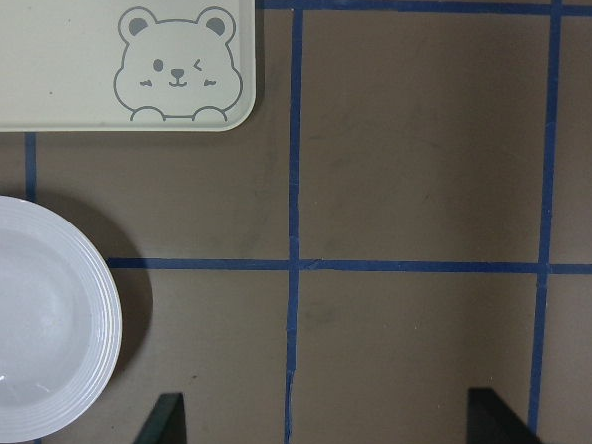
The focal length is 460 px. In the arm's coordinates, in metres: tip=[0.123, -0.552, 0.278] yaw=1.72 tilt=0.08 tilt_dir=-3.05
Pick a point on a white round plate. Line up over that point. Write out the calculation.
White round plate: at (45, 323)
Where the gripper would land: (301, 290)
Gap right in the picture ≈ -0.237 m
Gap up in the picture ≈ -0.026 m
Picture right, in the arm's axes = (cos(yaw), sin(yaw)) = (cos(1.72), sin(1.72)) = (-0.149, 0.989)
Picture up, in the arm's axes = (-sin(yaw), cos(yaw)) = (-0.989, -0.149)
Move = gap right · picture right + gap up · picture up = -0.237 · (-0.149, 0.989) + (-0.026) · (-0.989, -0.149) = (0.061, -0.231) m
Goal = tip + move = (0.123, -0.552) + (0.061, -0.231) = (0.184, -0.783) m
Length of the move = √(0.061² + (-0.231)²) = 0.239 m
Lined up to begin with (within 0.02 m)? 0.239 ≥ 0.02, so no
